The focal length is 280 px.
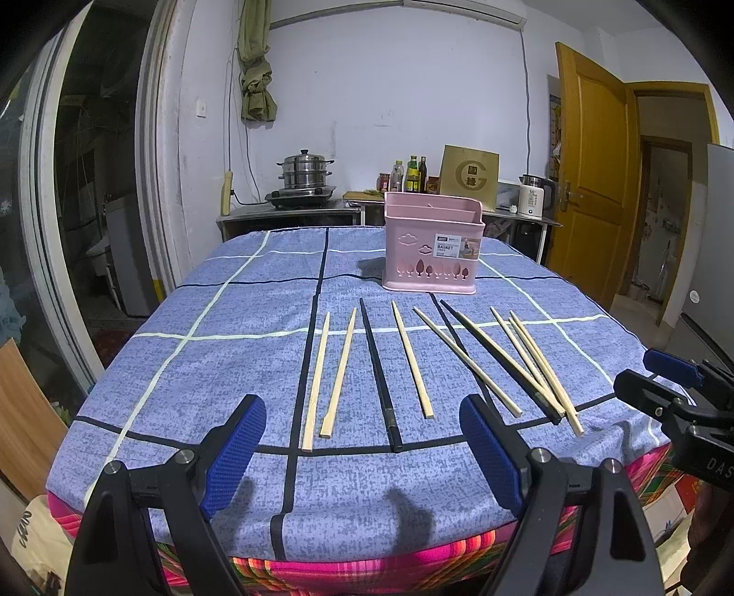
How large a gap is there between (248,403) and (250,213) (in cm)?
140.7

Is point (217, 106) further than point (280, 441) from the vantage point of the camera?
Yes

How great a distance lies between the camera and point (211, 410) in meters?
0.206

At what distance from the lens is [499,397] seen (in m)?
0.227

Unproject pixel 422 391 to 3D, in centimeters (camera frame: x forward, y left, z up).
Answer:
(23.5, -5.0, -6.1)

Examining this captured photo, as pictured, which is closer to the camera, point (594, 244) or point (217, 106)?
point (217, 106)

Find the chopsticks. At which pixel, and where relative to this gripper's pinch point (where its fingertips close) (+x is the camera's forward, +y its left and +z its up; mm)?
(411, 360), offset (141, -46, -4)

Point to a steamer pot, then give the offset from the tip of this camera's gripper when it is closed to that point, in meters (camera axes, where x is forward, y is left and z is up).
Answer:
(304, 173), offset (1.172, 0.307, 0.799)

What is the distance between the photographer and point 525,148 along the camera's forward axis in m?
1.405

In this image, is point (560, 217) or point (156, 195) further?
point (560, 217)

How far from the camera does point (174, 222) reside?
967 mm

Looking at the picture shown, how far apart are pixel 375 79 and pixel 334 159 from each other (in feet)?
2.019

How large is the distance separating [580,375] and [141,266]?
1946mm

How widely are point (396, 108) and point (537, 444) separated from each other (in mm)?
1838

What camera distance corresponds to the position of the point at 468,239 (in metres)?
0.373

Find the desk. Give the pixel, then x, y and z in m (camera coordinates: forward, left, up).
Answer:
(206, 366), at (0.256, 0.162, -0.047)

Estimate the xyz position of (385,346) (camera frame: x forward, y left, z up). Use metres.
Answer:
(0.295, -0.022, -0.027)

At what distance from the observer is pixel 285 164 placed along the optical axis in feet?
4.230

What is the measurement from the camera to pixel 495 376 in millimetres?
252

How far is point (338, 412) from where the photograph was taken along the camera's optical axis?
215 mm
